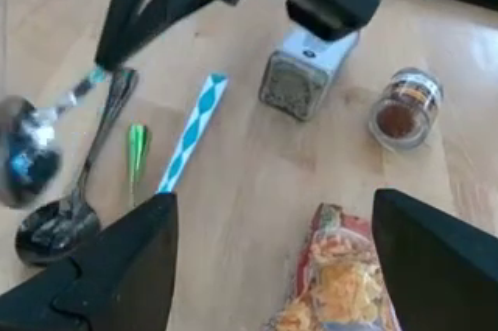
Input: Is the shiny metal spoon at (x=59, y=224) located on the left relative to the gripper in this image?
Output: yes
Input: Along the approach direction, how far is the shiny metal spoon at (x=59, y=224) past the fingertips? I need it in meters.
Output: That'd be 0.12 m.
